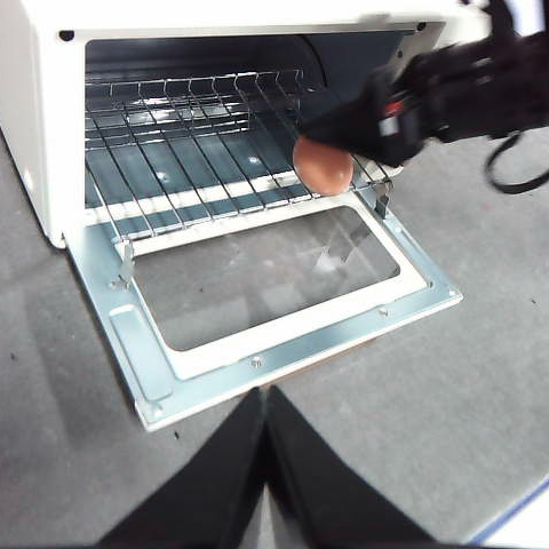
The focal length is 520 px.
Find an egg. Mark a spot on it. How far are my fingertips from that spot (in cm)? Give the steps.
Where the fingertips would meet: pixel (270, 399), depth ≈ 12.3 cm
Egg: pixel (323, 166), depth ≈ 41.9 cm
Ahead = object depth - fingertip depth = 41.9 - 12.3 = 29.6 cm
Right of the fingertips ≈ 4.5 cm
Down from the fingertips ≈ -11.7 cm
Straight-line distance = √(ahead² + right² + down²) = √(29.6² + 4.5² + (-11.7)²) = 32.1 cm
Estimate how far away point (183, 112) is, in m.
0.532
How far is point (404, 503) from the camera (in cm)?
37.1
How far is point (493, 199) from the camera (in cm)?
63.5
